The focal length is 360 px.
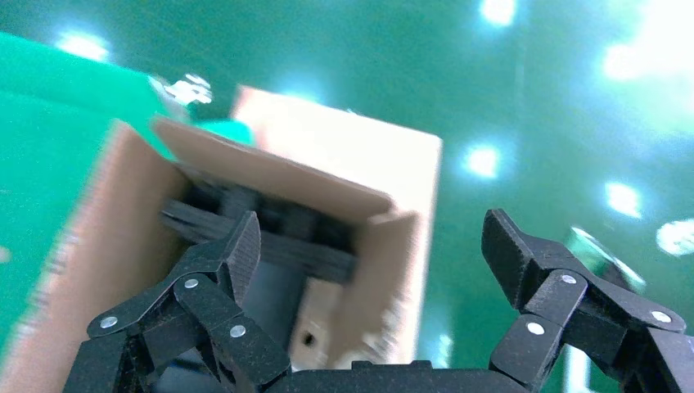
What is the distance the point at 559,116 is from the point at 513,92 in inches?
3.39

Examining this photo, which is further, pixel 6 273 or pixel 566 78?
pixel 566 78

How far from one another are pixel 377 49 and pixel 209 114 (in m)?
0.242

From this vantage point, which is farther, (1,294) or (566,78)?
(566,78)

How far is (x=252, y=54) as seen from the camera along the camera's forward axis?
0.458 meters

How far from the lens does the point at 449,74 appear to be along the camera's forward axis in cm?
51.4

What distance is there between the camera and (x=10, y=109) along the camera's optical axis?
391 mm

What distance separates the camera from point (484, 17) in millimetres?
530

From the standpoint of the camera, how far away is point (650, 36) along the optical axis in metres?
0.593

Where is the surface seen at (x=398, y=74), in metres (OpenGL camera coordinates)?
(0.068, 0.176, -0.498)

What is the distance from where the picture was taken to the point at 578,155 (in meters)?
0.553

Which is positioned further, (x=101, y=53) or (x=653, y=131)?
(x=653, y=131)

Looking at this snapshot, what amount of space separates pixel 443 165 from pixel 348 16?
0.800ft

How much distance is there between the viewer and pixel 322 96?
474 millimetres

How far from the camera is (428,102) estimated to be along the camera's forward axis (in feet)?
1.657

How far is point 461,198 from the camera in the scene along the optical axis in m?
0.506

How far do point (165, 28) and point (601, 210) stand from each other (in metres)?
0.673

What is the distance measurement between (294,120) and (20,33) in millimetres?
324

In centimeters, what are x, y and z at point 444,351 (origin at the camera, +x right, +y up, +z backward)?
(13.0, -20.6, -48.4)

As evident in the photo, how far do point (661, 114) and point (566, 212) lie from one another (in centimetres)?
25.5

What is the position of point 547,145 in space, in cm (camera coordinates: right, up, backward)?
(30.2, 8.4, -54.2)
